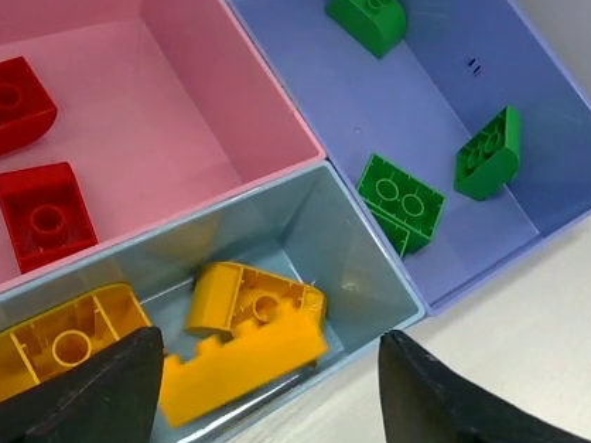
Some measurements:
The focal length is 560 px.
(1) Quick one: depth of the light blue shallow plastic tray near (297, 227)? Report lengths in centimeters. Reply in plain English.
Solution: Looks like 25.8 centimetres.
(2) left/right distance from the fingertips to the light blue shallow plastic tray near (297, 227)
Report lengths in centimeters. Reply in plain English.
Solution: About 1.0 centimetres right.
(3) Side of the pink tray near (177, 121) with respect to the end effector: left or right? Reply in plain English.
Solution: It's left for the pink tray near (177, 121).
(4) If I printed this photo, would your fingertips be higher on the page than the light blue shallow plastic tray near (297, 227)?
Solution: No.
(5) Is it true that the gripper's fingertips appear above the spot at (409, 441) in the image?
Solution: Yes.
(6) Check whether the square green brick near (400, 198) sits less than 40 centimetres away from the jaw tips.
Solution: yes
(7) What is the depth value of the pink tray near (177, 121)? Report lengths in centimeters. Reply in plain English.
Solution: Estimated at 28.6 centimetres.
